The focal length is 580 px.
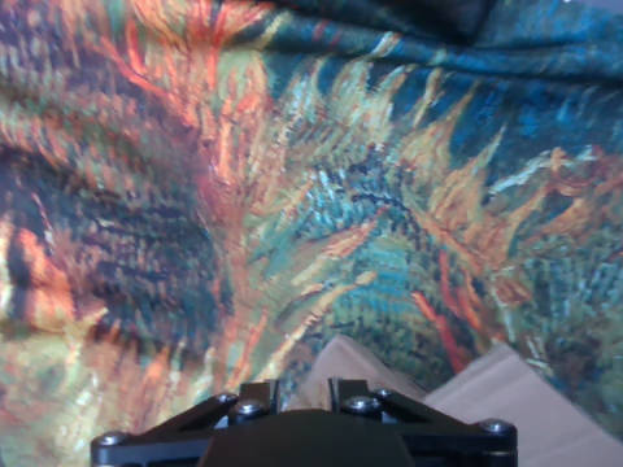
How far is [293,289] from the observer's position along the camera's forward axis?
1.401ft

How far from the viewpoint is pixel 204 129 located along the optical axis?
1.300 ft

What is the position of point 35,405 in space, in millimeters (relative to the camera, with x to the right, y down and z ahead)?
(-181, 113, 389)

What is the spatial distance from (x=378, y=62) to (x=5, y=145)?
0.825ft

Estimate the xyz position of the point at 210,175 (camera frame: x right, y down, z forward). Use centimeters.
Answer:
(-6.8, -3.9, 39.8)

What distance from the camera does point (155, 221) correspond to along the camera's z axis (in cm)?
39.1

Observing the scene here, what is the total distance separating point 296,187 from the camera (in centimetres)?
41.8

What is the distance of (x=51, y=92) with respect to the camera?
36.7 centimetres

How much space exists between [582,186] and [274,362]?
28.7cm

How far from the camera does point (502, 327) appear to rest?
18.84 inches

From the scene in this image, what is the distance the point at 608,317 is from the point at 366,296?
223 mm

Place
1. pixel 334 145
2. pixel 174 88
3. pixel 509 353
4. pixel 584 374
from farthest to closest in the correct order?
pixel 584 374 → pixel 334 145 → pixel 174 88 → pixel 509 353

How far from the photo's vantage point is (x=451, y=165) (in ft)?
1.471

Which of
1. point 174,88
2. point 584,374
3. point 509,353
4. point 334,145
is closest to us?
point 509,353

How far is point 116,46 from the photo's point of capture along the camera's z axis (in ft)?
1.223

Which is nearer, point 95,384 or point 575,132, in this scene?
point 95,384

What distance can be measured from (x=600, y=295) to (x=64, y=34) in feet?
1.495

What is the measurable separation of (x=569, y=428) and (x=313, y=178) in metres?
0.226

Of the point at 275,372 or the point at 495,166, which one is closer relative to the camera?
the point at 275,372

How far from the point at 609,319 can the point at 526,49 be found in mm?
244

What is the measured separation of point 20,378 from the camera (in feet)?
1.261

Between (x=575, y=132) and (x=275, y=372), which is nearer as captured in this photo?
(x=275, y=372)

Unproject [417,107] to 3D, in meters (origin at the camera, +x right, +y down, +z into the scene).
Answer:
(0.079, -0.094, 0.435)
